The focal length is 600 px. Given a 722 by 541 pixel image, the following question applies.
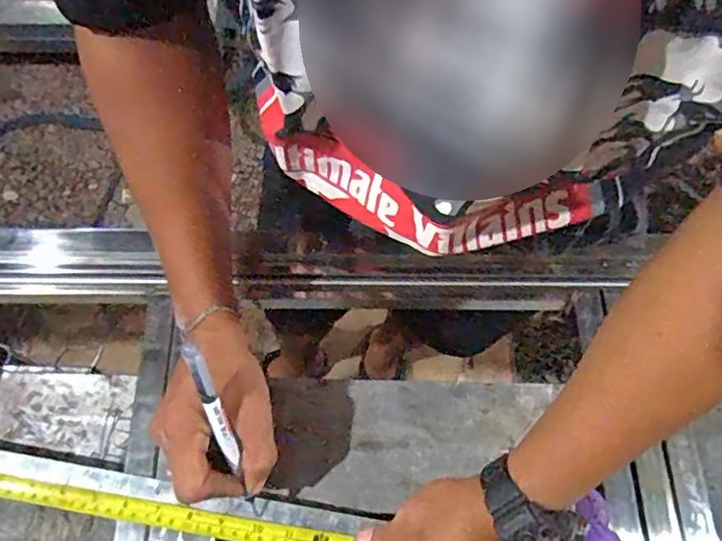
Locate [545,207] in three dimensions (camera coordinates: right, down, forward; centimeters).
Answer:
(12.5, -4.3, 40.8)

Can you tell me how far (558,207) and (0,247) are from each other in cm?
49.0

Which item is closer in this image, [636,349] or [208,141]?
[636,349]

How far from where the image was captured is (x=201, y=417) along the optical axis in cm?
41.3

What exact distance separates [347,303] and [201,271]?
0.574 feet

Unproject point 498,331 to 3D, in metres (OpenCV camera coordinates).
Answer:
(0.127, 0.057, 0.560)

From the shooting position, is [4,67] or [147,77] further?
[4,67]

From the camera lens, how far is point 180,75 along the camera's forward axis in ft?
1.29

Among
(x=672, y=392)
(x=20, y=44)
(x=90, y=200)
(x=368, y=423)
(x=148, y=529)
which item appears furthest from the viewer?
(x=20, y=44)

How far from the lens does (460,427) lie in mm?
530

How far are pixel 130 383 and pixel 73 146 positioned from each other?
1230mm

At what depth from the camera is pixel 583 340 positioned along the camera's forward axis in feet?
1.78

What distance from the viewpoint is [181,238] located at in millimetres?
423

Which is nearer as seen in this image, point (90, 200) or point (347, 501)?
point (347, 501)

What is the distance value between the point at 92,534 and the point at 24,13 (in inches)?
56.36

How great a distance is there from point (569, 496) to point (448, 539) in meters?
0.08

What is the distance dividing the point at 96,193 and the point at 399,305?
1.19 metres

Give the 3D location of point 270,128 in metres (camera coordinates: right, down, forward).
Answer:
(-0.062, -0.096, 0.410)

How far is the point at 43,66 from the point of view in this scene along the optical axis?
1.64 meters

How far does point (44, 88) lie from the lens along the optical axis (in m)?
1.63

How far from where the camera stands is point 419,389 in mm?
544

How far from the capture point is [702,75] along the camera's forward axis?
0.27m

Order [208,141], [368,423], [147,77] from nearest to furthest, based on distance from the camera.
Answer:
[147,77] → [208,141] → [368,423]
